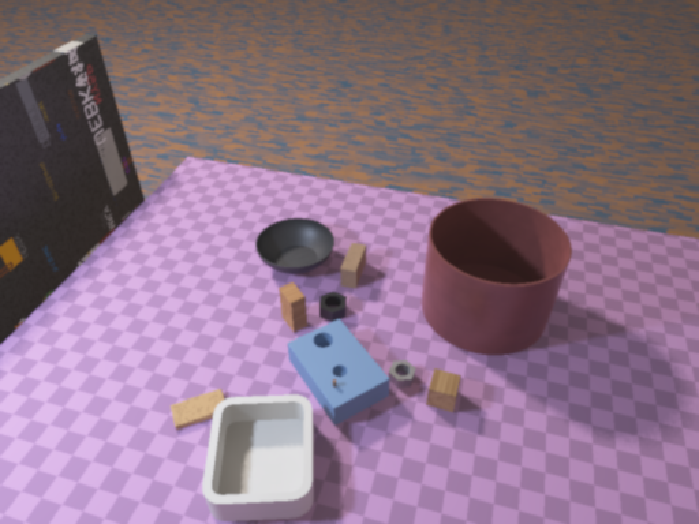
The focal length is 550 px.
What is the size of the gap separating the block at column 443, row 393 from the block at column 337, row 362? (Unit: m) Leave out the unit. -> 0.04
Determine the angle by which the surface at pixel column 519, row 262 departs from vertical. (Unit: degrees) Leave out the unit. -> 1
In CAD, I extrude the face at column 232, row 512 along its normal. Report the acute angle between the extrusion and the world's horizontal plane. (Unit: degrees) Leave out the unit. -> 0
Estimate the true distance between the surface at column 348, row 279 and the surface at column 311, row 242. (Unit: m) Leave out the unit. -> 0.10
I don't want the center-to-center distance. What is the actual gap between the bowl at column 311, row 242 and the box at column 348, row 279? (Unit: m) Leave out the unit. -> 0.02
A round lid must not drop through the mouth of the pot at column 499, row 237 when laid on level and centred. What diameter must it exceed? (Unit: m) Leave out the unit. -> 0.15
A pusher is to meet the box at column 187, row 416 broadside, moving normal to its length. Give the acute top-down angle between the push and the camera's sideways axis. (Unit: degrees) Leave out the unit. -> 66
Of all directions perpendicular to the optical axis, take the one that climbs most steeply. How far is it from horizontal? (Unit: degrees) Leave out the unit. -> 49
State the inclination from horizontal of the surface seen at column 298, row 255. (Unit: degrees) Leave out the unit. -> 0
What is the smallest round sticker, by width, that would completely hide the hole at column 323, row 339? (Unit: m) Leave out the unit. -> 0.02
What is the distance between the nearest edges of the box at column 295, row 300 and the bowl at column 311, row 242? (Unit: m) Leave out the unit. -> 0.04
